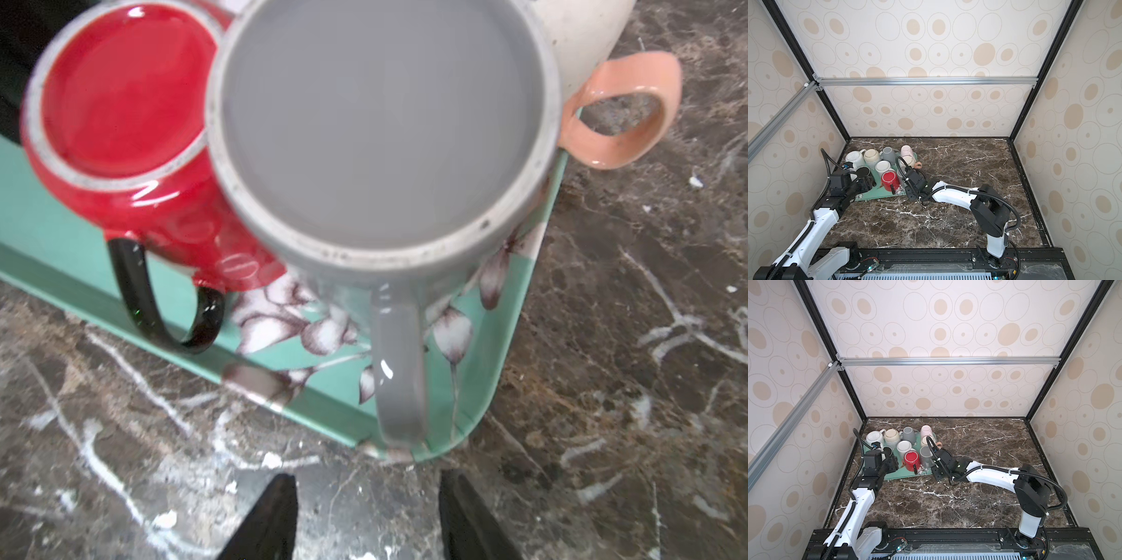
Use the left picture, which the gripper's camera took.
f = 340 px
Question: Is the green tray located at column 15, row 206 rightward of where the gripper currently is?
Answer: no

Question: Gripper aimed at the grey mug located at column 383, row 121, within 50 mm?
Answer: no

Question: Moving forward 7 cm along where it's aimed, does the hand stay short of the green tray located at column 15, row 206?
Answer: yes

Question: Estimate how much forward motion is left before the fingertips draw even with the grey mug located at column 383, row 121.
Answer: 1.8 cm

